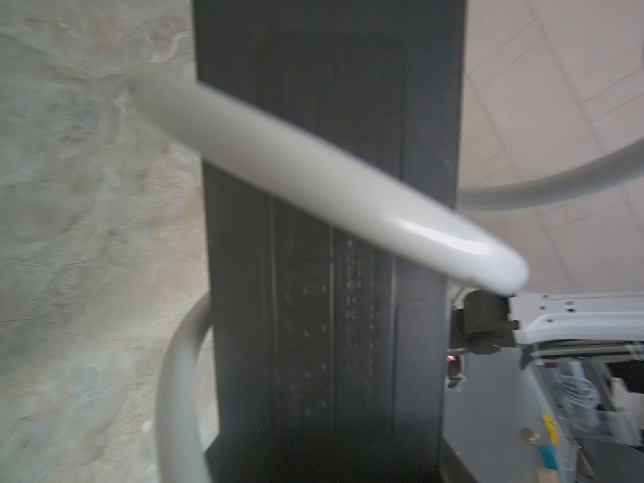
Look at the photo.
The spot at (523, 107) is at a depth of 56.3 cm.
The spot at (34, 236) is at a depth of 24.2 cm.
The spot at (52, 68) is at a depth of 29.3 cm.
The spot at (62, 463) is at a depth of 20.6 cm.
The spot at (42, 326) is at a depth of 22.5 cm.
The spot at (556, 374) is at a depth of 75.5 cm.
